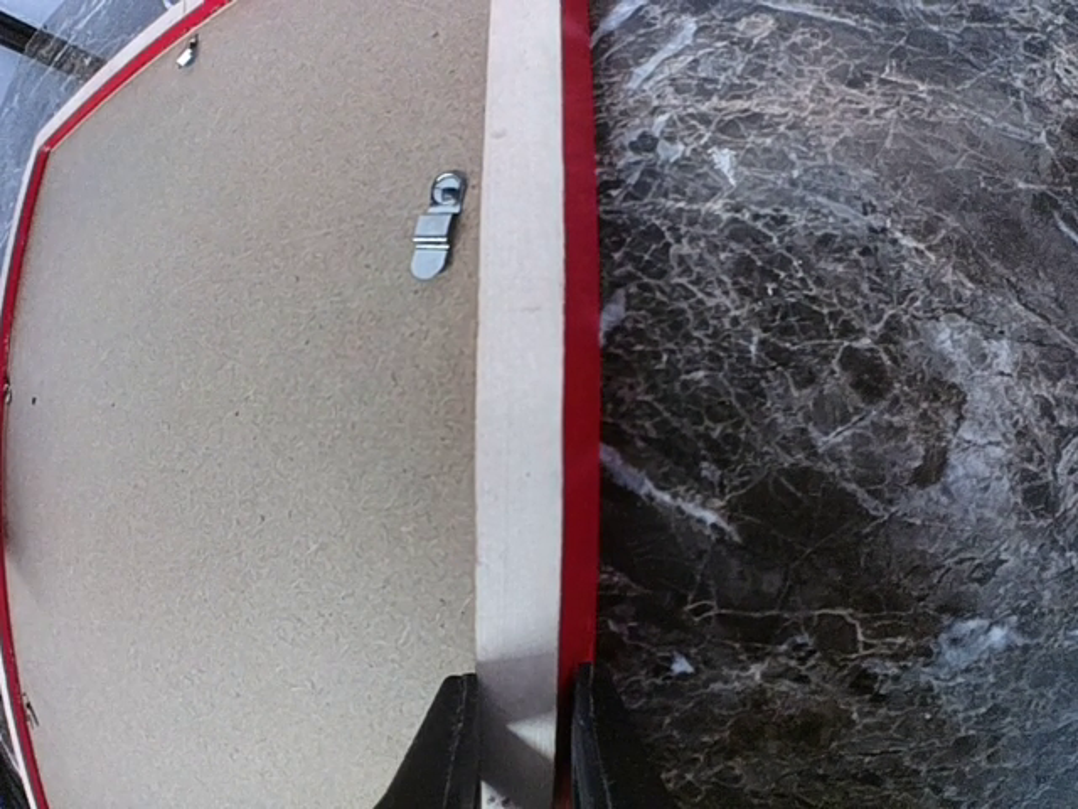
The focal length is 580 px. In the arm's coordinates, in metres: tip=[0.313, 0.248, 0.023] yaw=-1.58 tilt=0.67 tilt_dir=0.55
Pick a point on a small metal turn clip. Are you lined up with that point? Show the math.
Small metal turn clip: pixel (432, 240)
Where the gripper would land, going straight down: (526, 698)
Gap right in the picture ~ -0.022 m
Gap up in the picture ~ 0.088 m
Picture right, in the arm's axes = (cos(yaw), sin(yaw)) = (cos(-1.58), sin(-1.58)) = (-0.009, -1.000)
Picture up, in the arm's axes = (-sin(yaw), cos(yaw)) = (1.000, -0.009)
Move = gap right * picture right + gap up * picture up = -0.022 * (-0.009, -1.000) + 0.088 * (1.000, -0.009) = (0.088, 0.021) m
Target = tip + move = (0.313, 0.248) + (0.088, 0.021) = (0.401, 0.269) m
Length of the move = sqrt(0.088**2 + 0.021**2) = 0.090 m
Lined up (within 0.02 m)? 0.090 >= 0.02, so no
